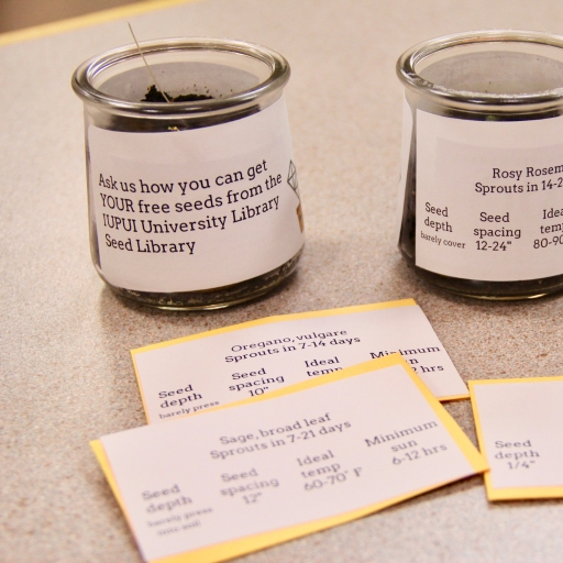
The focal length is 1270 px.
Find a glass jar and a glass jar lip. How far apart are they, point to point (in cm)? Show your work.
Glass jar: at (189, 170), depth ≈ 37.8 cm
Glass jar lip: at (180, 106), depth ≈ 36.9 cm
Gap across the image ≈ 1.8 cm
Depth gap = 37.8 - 36.9 = 0.9 cm
Distance = √(gap across the image² + depth gap²) = √(1.8² + 0.9²) = 2.0 cm
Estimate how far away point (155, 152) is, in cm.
37.4
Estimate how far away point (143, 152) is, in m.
0.375
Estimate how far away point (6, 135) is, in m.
0.519
